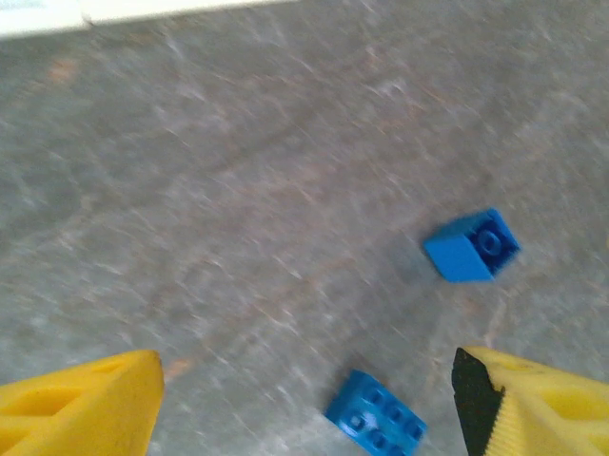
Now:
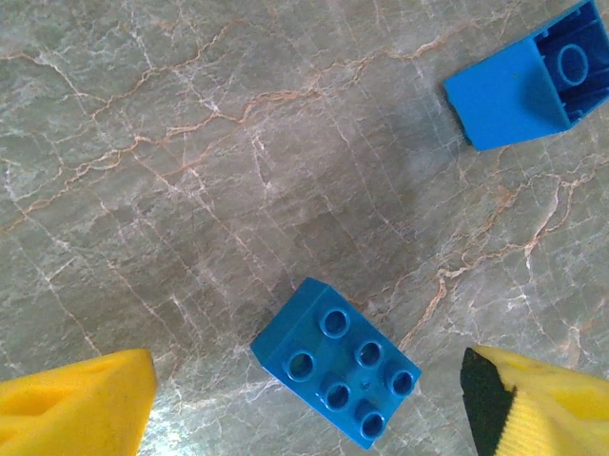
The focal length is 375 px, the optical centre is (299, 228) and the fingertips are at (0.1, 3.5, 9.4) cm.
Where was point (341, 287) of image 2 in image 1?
[373, 374]
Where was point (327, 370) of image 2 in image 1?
[373, 427]
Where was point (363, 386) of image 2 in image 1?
[394, 436]
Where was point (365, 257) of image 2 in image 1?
[386, 354]
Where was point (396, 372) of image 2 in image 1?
[412, 427]
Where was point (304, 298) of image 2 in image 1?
[354, 383]
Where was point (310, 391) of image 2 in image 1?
[364, 440]
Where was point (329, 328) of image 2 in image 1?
[372, 401]
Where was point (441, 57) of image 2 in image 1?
[420, 227]
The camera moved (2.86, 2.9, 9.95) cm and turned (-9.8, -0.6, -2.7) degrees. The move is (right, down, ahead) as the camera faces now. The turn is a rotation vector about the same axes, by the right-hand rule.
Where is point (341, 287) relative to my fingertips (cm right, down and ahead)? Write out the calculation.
Same point in image 1: (373, 374)
Lens distortion: small
Without the rotation = (373, 374) rotated by (9.8, 0.6, 2.7) degrees = (368, 308)
Disparity in x = 368 - 341 = 27 px
Pixels from centre = 368 - 299 = 69 px
Depth = (focal length * move right - pixels from centre * move ahead) / disparity = (375 * 2.86 - 69 * 9.95) / 27 = (1072.5 - 686.55) / 27 = 385.95 / 27 = 14.3 cm
Right of the camera = (x - centre x) * depth / focal length = (341 - 299) * 14.3 / 375 = 1.6 cm
Down from the camera = (y - centre y) * depth / focal length = (287 - 228) * 14.3 / 375 = 2.2 cm
From the fingertips = (right, down, depth) - fingertips = (1.6, 2.2, 14.3) - (0.1, 3.5, 9.4) = (1.5, -1.3, 4.9) cm
Would closing now pinch that exact spot? no
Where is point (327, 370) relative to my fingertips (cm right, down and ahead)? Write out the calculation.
Same point in image 1: (373, 427)
Lens distortion: small
Without the rotation = (373, 427) rotated by (9.8, 0.6, 2.7) degrees = (364, 354)
Disparity in x = 364 - 327 = 37 px
Pixels from centre = 364 - 299 = 65 px
Depth = (focal length * move right - pixels from centre * move ahead) / disparity = (375 * 2.86 - 65 * 9.95) / 37 = (1072.5 - 646.75) / 37 = 425.75 / 37 = 11.5 cm
Right of the camera = (x - centre x) * depth / focal length = (327 - 299) * 11.5 / 375 = 0.9 cm
Down from the camera = (y - centre y) * depth / focal length = (370 - 228) * 11.5 / 375 = 4.4 cm
From the fingertips = (right, down, depth) - fingertips = (0.9, 4.4, 11.5) - (0.1, 3.5, 9.4) = (0.8, 0.9, 2.1) cm
Would closing now pinch that exact spot? maybe
